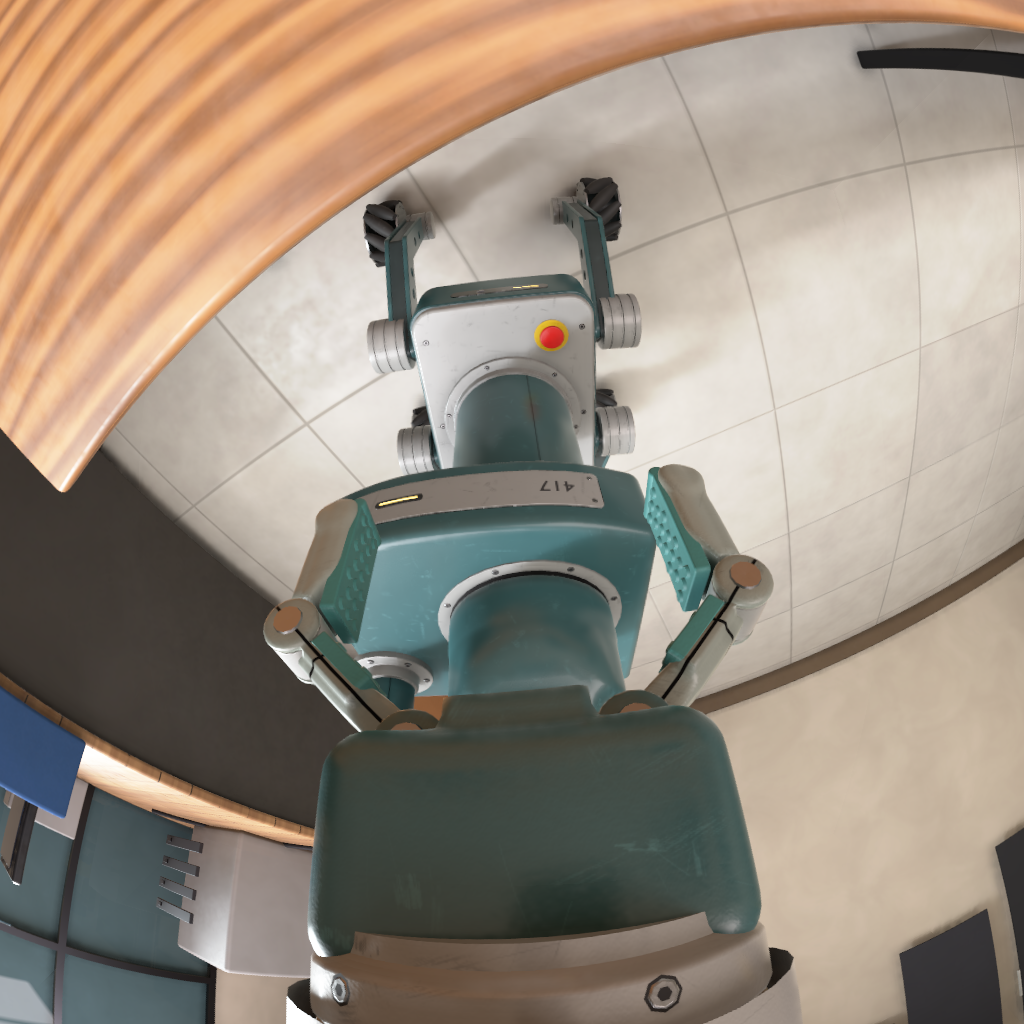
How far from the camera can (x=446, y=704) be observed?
0.212 feet

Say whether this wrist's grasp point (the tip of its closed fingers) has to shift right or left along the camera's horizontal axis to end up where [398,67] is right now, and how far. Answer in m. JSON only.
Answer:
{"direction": "left", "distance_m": 0.069}

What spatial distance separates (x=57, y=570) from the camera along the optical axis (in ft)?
2.92

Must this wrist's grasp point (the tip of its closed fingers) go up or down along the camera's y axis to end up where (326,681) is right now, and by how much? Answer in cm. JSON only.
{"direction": "down", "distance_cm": 3.4}

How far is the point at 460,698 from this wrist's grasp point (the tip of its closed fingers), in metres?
0.06

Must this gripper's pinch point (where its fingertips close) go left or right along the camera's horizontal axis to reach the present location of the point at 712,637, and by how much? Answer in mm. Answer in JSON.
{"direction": "right", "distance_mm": 36}

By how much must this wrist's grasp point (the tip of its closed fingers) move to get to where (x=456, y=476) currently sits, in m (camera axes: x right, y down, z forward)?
(-0.044, -0.026, 0.263)

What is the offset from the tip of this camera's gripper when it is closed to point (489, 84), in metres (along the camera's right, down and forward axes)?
(-0.013, -0.263, 0.091)

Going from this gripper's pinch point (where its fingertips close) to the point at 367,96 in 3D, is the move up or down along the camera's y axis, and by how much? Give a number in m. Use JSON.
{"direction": "up", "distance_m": 0.259}

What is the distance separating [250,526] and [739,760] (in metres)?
2.65

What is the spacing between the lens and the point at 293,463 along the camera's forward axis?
1299 mm

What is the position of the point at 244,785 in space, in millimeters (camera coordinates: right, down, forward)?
(-868, 887, 1196)

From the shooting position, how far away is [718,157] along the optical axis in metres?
0.78

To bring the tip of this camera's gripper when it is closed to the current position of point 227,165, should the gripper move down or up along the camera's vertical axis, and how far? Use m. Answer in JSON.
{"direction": "up", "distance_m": 0.236}

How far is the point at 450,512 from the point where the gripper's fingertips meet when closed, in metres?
0.24

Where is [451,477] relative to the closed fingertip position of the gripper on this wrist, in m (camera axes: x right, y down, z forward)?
(-0.048, -0.026, 0.263)

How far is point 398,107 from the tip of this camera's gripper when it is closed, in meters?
0.28

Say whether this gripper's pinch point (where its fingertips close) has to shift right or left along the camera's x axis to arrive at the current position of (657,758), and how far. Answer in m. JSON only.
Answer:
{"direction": "right", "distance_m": 0.019}

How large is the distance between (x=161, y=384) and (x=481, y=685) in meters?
1.33

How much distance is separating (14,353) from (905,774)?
3.28 metres
